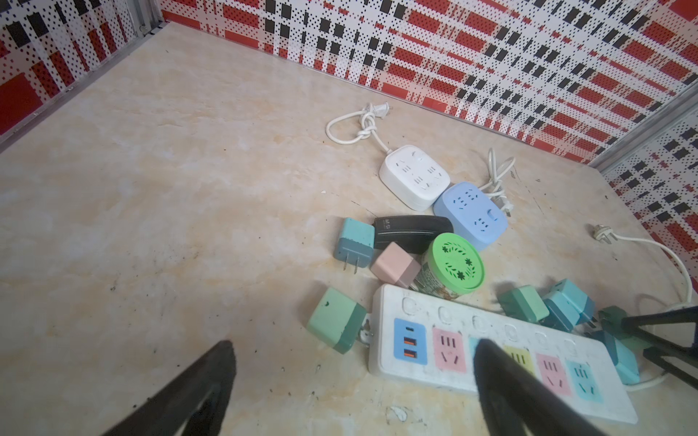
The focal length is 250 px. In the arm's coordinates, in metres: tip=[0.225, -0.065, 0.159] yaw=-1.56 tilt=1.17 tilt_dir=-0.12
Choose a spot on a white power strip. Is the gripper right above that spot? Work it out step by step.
White power strip: pixel (427, 332)
Where the gripper would land: (299, 396)
Error right in the picture ≈ 0.117 m
Error up in the picture ≈ 0.050 m
Picture right, in the arm's axes = (cos(yaw), sin(yaw)) = (cos(-1.56), sin(-1.56)) = (0.011, -1.000)
Picture up, in the arm's axes = (-sin(yaw), cos(yaw)) = (1.000, 0.011)
Move = error right × picture right + error up × picture up = 0.117 × (0.011, -1.000) + 0.050 × (1.000, 0.011) = (0.051, -0.116) m
New position = tip + move = (0.225, -0.065) + (0.051, -0.116) = (0.276, -0.181) m
Length of the move = √(0.051² + (-0.116)²) = 0.127 m
Lined up (within 0.02 m)? 0.127 ≥ 0.02, so no
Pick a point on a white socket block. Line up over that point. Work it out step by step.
White socket block: pixel (413, 176)
Where the gripper would land: (299, 396)
Error right in the picture ≈ 0.135 m
Error up in the picture ≈ 0.261 m
Picture right, in the arm's axes = (cos(yaw), sin(yaw)) = (cos(-1.56), sin(-1.56)) = (0.011, -1.000)
Picture up, in the arm's axes = (-sin(yaw), cos(yaw)) = (1.000, 0.011)
Move = error right × picture right + error up × picture up = 0.135 × (0.011, -1.000) + 0.261 × (1.000, 0.011) = (0.262, -0.132) m
New position = tip + move = (0.225, -0.065) + (0.262, -0.132) = (0.487, -0.197) m
Length of the move = √(0.262² + (-0.132)²) = 0.293 m
Lined up already (within 0.02 m)? 0.293 ≥ 0.02, so no
